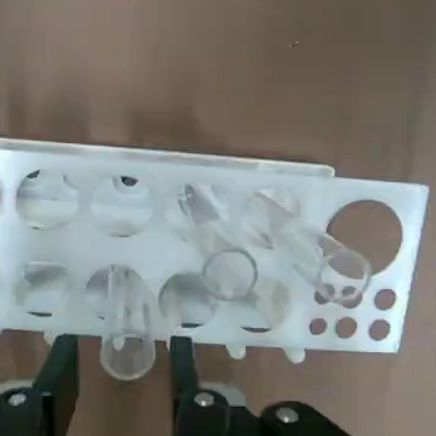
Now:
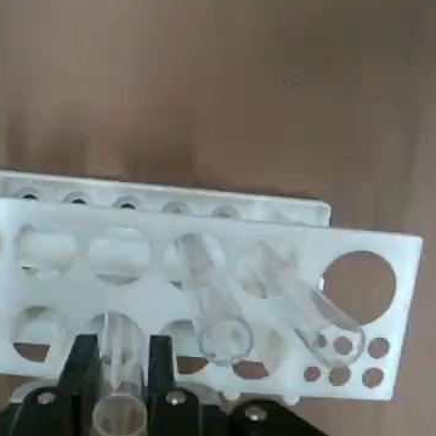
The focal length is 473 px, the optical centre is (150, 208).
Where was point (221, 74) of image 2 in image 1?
[222, 37]
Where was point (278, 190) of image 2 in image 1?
[281, 154]
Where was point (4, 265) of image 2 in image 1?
[5, 217]
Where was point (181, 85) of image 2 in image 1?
[182, 49]
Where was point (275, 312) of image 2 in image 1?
[279, 263]
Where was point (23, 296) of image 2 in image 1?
[26, 249]
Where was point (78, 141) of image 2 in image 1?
[79, 107]
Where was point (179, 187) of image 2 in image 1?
[181, 153]
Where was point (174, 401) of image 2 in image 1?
on the gripper
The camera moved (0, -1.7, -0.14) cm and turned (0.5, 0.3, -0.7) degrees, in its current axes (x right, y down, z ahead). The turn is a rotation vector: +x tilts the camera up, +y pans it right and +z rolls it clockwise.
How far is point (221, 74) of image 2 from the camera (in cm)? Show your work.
In image 1: (222, 37)
Lens distortion: small
With the camera's turn undone = (222, 37) rotated by (-0.5, -0.3, 0.7) degrees = (221, 43)
Parallax in y = 43 - 74 = -31 px
Pixels from centre = 43 - 208 = -165 px
Depth = (focal length * move down - pixels from centre * move ahead) / parallax = (473 * (-1.7) - (-165) * (-0.14)) / (-31) = (-804.1 - 23.1) / (-31) = -827.2 / (-31) = 26.7 cm
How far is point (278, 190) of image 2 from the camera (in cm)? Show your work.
In image 1: (281, 154)
Lens distortion: small
With the camera's turn undone = (281, 154) rotated by (-0.5, -0.3, 0.7) degrees = (279, 160)
Parallax in y = 160 - 190 = -30 px
Pixels from centre = 160 - 208 = -48 px
Depth = (focal length * move down - pixels from centre * move ahead) / parallax = (473 * (-1.7) - (-48) * (-0.14)) / (-30) = (-804.1 - 6.72) / (-30) = -810.82 / (-30) = 27.0 cm
